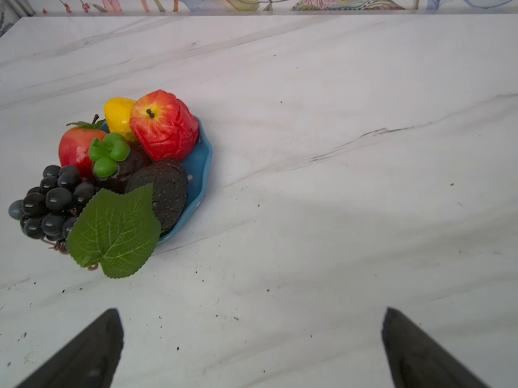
Q1. Is the blue fruit bowl at x=195, y=163 at a distance of less than 50 cm from the tips of the gripper fingers? Reply YES or NO.
A1. YES

Q2. I need to line up with the blackish avocado at x=163, y=174. How far sideways?
A2. That's 8.6 cm left.

Q3. Tell me the along-axis distance from the gripper's tips to the blackish avocado at x=163, y=174.
A3. Looks like 16.7 cm.

